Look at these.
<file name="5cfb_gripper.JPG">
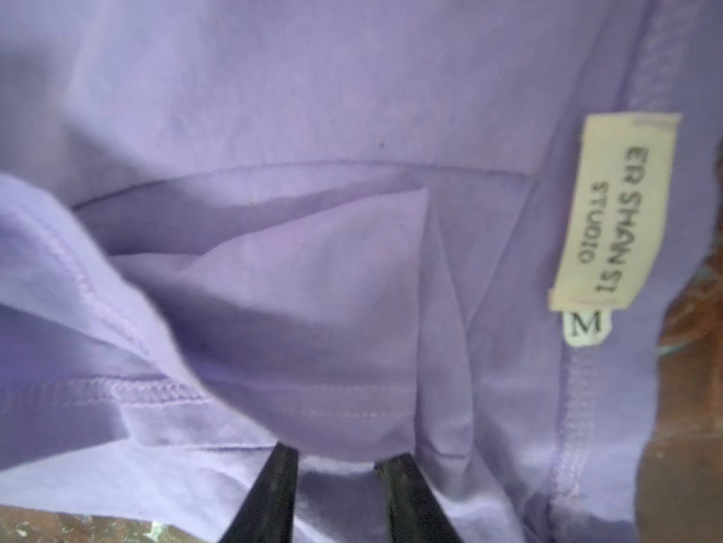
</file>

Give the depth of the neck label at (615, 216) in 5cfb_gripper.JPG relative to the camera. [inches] Roughly 2.7 inches
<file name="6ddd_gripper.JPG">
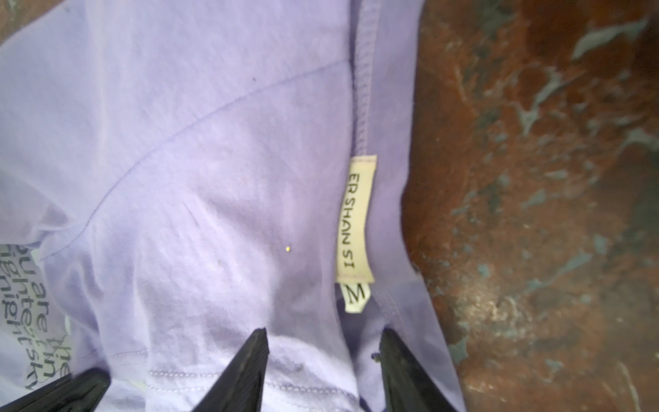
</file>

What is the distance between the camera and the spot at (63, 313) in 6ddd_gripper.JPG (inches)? Roughly 5.7 inches
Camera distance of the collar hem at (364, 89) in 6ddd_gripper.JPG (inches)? Roughly 3.0 inches
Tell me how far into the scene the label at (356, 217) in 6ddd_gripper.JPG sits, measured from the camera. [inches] Roughly 3.3 inches
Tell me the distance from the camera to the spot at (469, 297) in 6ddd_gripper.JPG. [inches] Roughly 3.3 inches
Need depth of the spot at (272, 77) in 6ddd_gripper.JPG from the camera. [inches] Roughly 3.1 inches
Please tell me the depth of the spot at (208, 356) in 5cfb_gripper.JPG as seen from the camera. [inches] Roughly 3.1 inches
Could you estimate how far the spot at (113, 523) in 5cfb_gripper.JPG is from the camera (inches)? Roughly 5.5 inches
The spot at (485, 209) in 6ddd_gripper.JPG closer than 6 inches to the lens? Yes
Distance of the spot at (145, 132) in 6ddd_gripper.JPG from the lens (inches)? Roughly 3.7 inches
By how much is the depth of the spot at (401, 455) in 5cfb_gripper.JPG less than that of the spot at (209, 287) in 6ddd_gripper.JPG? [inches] 0.9 inches
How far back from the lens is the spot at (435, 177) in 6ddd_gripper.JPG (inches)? Roughly 3.1 inches
